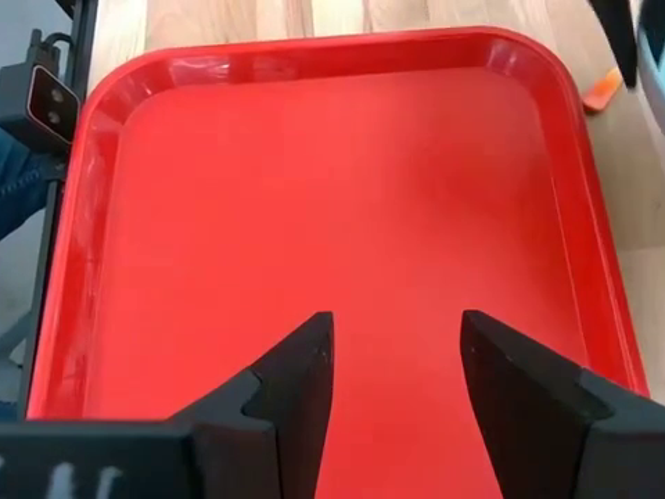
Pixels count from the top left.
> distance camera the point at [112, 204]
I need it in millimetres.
approx. 324 mm
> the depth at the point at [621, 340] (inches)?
approx. 9.3 in
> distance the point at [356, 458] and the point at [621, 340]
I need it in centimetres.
approx. 16.1 cm
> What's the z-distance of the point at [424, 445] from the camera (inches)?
approx. 10.0 in
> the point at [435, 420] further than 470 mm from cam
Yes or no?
no
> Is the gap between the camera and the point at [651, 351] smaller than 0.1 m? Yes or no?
no
